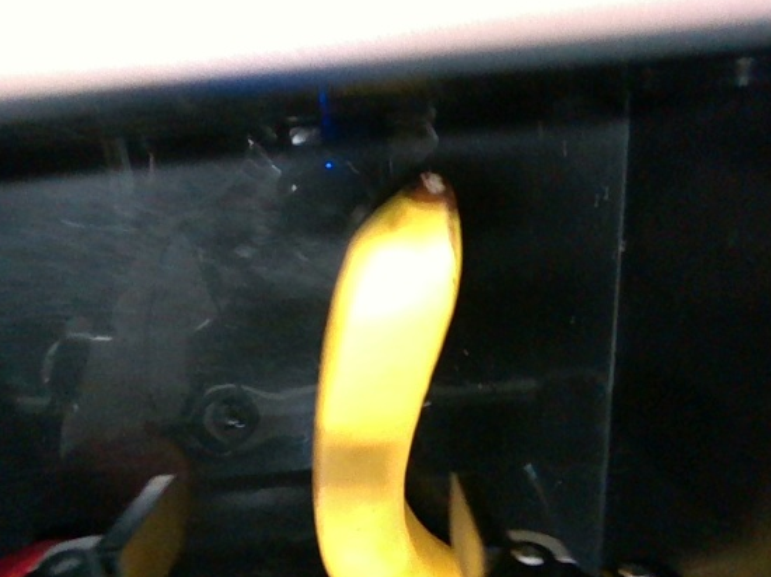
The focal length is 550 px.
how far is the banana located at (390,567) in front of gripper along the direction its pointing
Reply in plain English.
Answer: The banana located at (390,567) lies ahead of the gripper tips, along the gripper axis, by 0.9 in.
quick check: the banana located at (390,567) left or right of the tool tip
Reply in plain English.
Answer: Relative to the end effector, the banana located at (390,567) falls on the right.
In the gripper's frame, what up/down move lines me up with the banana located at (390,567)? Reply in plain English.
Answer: The up/down move of the end effector in its own frame that lines it up with the banana located at (390,567) is 1.5 in down.
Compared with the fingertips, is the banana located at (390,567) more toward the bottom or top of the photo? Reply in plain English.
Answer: The banana located at (390,567) is closer to the bottom edge than the fingertips.
